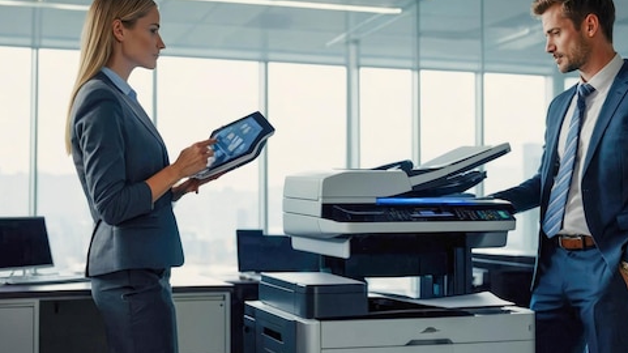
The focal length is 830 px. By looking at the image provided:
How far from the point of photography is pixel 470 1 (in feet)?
19.9

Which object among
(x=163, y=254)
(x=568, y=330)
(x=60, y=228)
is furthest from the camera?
(x=60, y=228)

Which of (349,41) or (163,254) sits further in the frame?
(349,41)

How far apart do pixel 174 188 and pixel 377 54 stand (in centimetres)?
566

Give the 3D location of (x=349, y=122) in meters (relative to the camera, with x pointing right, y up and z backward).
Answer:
(0.34, 0.52, -8.00)

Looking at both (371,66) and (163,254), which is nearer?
(163,254)

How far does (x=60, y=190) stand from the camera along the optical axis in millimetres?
7065

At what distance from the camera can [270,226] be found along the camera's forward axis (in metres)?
7.90

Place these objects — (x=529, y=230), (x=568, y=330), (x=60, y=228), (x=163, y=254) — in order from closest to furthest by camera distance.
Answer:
1. (x=163, y=254)
2. (x=568, y=330)
3. (x=529, y=230)
4. (x=60, y=228)

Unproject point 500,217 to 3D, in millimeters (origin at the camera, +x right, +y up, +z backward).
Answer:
(503, -111, -2237)

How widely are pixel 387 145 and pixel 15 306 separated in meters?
5.15

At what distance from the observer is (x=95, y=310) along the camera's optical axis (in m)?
3.37

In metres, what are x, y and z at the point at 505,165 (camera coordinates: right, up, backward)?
(1.31, 0.08, -5.66)

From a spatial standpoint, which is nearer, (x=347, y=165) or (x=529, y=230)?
(x=529, y=230)

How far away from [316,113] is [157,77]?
1538 mm

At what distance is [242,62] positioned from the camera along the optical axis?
798 centimetres

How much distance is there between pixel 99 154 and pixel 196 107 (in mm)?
5956

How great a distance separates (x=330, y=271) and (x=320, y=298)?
283 millimetres

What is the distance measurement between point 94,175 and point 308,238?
2.46 feet

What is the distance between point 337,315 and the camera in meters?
2.12

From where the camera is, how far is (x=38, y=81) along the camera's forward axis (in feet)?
23.0

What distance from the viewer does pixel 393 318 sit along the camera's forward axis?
84.3 inches

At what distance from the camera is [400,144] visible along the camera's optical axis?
7.46 meters
